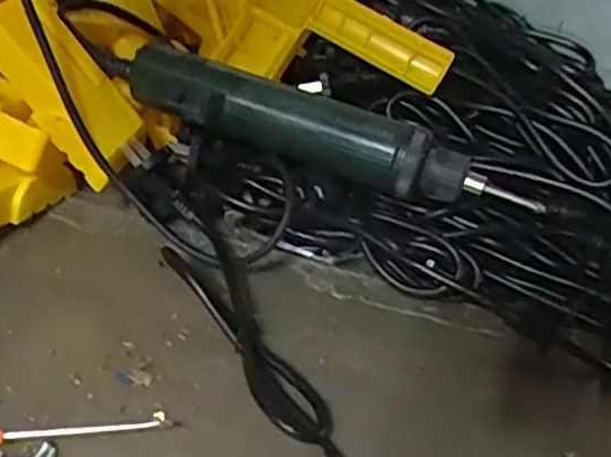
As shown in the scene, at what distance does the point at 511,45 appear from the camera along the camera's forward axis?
0.472m

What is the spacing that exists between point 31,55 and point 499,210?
0.934 feet

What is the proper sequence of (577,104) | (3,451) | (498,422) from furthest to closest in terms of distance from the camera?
(577,104), (498,422), (3,451)

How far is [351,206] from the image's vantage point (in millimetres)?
427

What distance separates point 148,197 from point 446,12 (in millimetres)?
241

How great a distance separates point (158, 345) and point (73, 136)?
0.131m

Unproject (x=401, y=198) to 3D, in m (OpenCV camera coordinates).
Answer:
(0.055, -0.017, 0.414)

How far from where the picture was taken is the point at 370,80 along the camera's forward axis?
1.632 feet

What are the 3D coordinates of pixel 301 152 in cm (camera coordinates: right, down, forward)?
(-0.3, -4.4, 42.2)

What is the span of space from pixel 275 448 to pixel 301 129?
0.585 feet

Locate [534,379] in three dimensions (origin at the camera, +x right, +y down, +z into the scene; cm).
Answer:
(12.4, 8.2, 39.3)

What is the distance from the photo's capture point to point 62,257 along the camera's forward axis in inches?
17.21

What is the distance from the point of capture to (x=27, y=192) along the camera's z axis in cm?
44.2

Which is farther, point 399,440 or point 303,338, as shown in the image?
point 303,338

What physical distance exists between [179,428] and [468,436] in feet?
0.466

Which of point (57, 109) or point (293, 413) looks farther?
point (57, 109)

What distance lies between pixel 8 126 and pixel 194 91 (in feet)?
0.364

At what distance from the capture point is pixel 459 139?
49.4 cm

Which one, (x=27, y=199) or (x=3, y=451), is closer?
(x=3, y=451)

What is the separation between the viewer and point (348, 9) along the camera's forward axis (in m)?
0.491

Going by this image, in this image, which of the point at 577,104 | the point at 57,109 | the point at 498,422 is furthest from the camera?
the point at 577,104

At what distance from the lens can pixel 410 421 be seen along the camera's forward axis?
0.361m

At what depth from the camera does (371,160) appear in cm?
40.8
